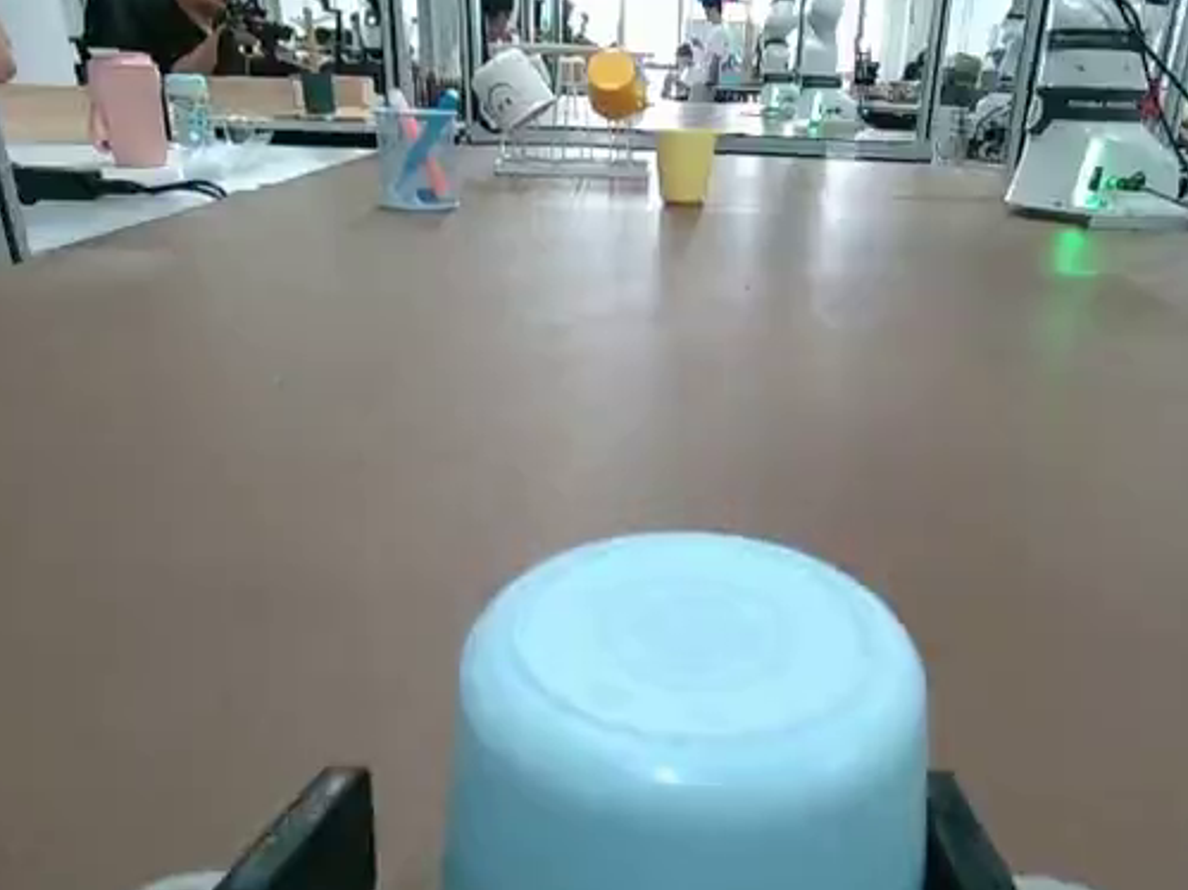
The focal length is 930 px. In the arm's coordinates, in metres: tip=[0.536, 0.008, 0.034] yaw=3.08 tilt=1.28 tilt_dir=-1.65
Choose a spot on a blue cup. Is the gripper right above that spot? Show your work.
Blue cup: at (682, 807)
Where the gripper would land: (643, 783)
Offset right in the image ≈ 0.007 m
Offset up in the image ≈ -0.049 m
Image right, in the arm's axes = (cos(yaw), sin(yaw)) = (cos(3.08), sin(3.08)) = (-0.998, 0.062)
Image up, in the arm's axes = (-sin(yaw), cos(yaw)) = (-0.062, -0.998)
Move = offset right * image right + offset up * image up = 0.007 * (-0.998, 0.062) + (-0.049) * (-0.062, -0.998) = (-0.004, 0.049) m
Target = tip + move = (0.536, 0.008) + (-0.004, 0.049) = (0.532, 0.057) m
Distance to move = sqrt((-0.004)^2 + 0.049^2) = 0.049 m
Lined up (within 0.02 m)? 0.049 >= 0.02, so no
